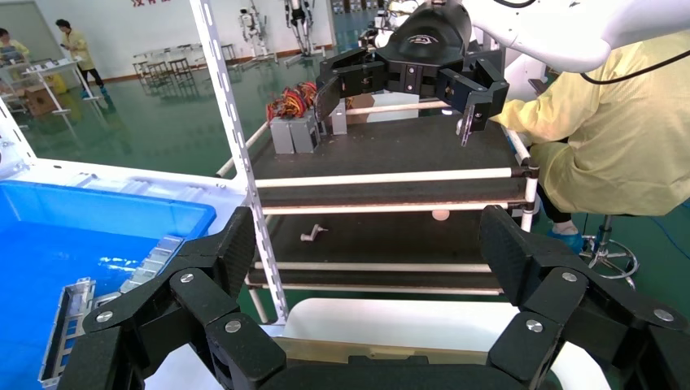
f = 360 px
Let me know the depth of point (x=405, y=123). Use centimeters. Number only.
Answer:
154.7
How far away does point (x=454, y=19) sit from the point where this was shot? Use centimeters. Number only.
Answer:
32.5
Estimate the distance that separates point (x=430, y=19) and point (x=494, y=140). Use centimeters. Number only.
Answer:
102.4
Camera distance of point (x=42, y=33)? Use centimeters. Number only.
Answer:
499.8
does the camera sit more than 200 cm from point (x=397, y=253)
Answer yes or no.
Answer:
no
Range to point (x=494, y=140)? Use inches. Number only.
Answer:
48.8
